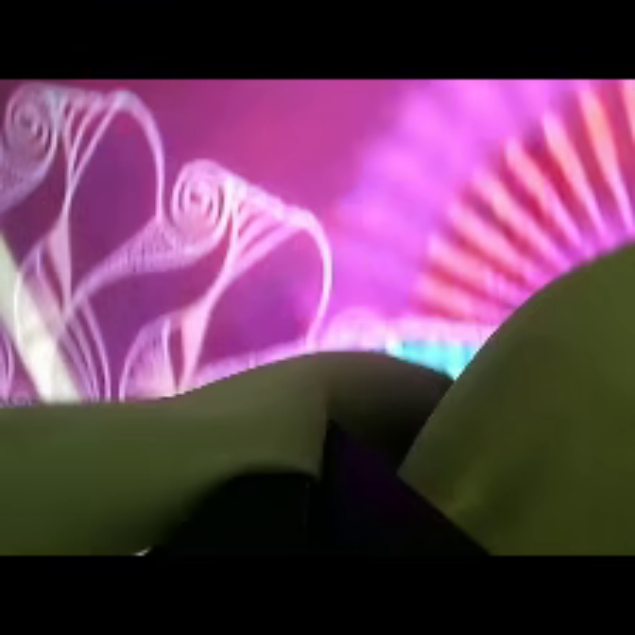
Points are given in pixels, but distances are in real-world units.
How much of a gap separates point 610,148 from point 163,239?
0.183 metres

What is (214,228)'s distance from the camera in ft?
0.965

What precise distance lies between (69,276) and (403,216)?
164 mm

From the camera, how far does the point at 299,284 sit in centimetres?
28.6

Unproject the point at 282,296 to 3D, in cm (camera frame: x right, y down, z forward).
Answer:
(-0.6, -1.4, 28.9)

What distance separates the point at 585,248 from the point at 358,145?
0.303ft

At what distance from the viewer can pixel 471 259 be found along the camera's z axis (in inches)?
10.21

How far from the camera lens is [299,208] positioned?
0.279 m

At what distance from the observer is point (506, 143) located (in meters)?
0.247

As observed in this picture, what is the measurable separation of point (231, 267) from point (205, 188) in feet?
0.117

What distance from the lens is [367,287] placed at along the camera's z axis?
0.904 ft

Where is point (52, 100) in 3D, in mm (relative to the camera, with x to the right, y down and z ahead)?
(-111, -104, 309)

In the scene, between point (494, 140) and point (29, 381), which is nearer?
point (494, 140)

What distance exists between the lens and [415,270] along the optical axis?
0.877 ft

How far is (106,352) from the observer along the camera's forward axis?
0.328 metres

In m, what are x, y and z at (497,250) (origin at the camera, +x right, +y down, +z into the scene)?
(0.075, -0.029, 0.256)

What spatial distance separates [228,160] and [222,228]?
2.9 cm

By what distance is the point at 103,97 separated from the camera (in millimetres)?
299

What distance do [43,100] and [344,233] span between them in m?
0.154
